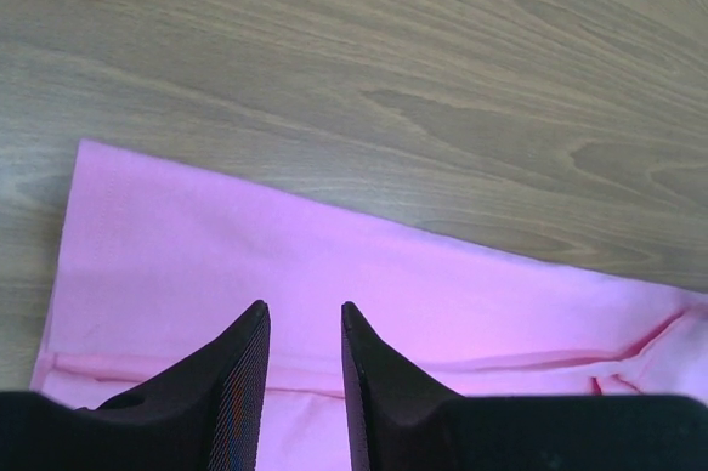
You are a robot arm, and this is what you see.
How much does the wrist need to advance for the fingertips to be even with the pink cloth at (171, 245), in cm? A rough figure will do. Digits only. 7
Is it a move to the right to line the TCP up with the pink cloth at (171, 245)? no
